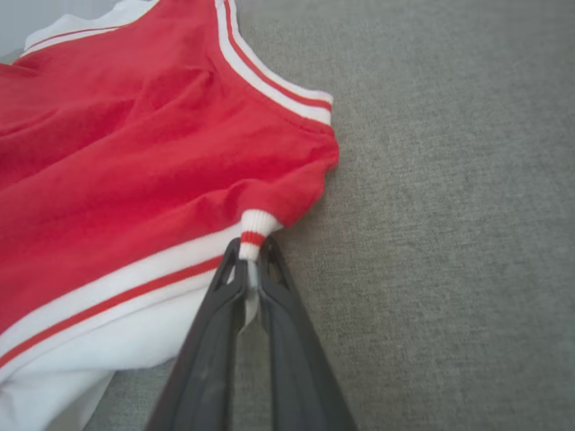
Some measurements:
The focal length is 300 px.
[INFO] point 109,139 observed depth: 128 millimetres
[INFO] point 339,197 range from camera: 120 millimetres
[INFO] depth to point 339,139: 133 millimetres
